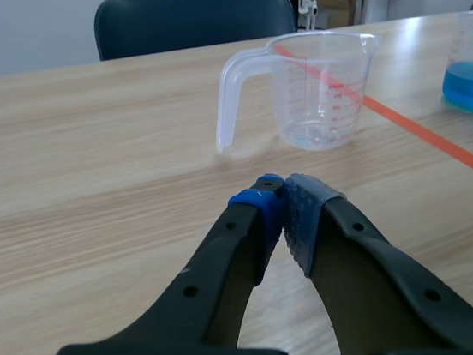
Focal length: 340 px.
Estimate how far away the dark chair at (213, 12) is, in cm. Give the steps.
Real size ~ 43.4 cm
Opposite edges: (94, 30), (289, 2)
Apparent size = sqrt((289 - 94)**2 + (30 - 2)**2) = 197 px
Depth = focal length * real size / apparent size = 340 * 43.4 / 197 = 74.9 cm
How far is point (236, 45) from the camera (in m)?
0.626
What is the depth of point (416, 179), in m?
0.278
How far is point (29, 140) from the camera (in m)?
0.358
